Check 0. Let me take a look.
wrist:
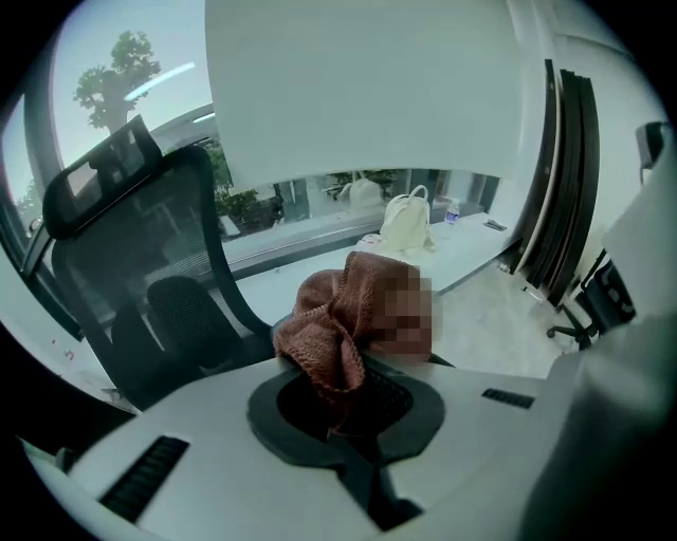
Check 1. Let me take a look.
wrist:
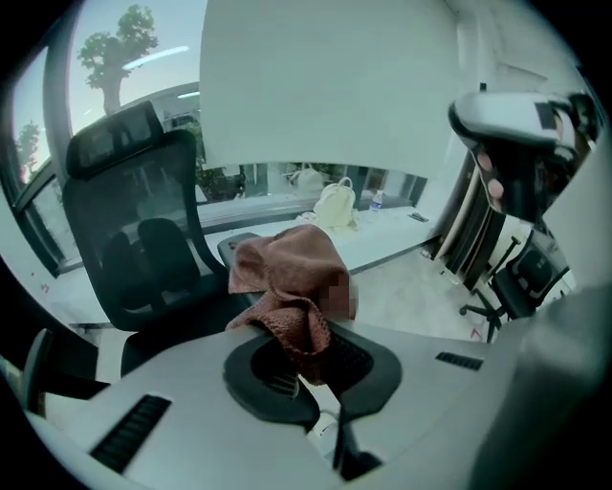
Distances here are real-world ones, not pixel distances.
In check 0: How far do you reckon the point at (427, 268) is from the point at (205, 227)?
0.778 metres.
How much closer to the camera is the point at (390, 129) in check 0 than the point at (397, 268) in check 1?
0.769 metres.
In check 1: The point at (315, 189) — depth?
1.029 metres.
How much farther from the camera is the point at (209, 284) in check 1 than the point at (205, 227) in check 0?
0.143 metres.
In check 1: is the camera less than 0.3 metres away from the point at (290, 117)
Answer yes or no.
No.
